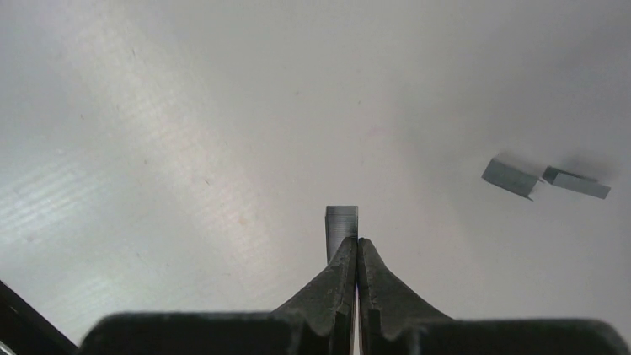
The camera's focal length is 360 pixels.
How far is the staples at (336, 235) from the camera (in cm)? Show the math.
Physical size ~ 1.2 cm
Edge pixels: (325, 235), (357, 235)
Size in pixels = 357 - 325 = 32 px
Depth = focal length * physical size / size in pixels = 360 * 1.2 / 32 = 13.5 cm
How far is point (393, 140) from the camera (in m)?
0.203
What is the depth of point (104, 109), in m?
0.191
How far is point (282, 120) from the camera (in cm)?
19.6
